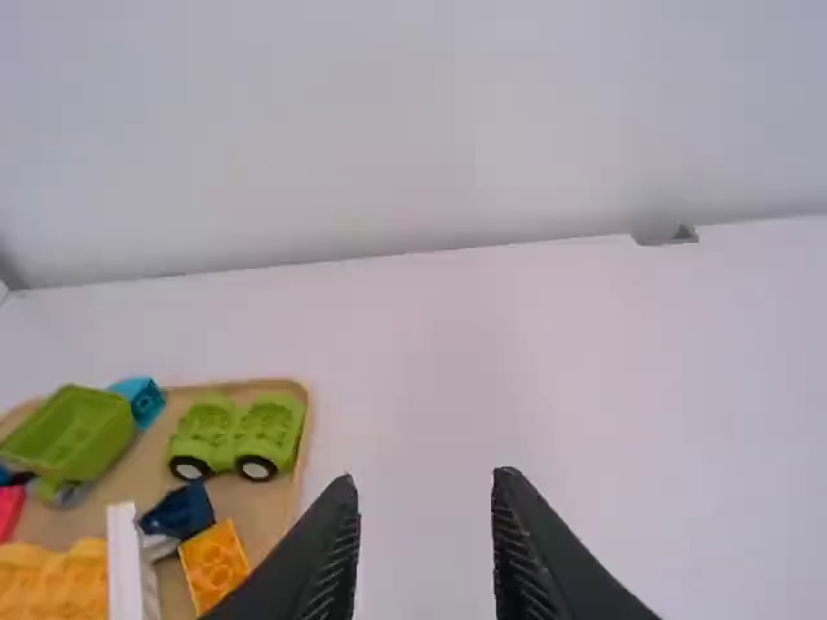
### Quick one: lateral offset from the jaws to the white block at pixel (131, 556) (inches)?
left by 6.3 in

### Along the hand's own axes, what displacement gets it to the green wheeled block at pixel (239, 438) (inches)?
left by 5.2 in; down by 6.4 in; forward by 8.3 in

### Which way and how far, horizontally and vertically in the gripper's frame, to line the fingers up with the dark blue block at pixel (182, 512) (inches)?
left by 5.8 in; down by 6.6 in

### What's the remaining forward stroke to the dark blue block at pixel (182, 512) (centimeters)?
roughly 15.0 cm

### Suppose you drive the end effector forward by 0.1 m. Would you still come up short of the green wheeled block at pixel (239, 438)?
yes

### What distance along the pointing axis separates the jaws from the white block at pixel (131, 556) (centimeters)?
roughly 11.7 cm

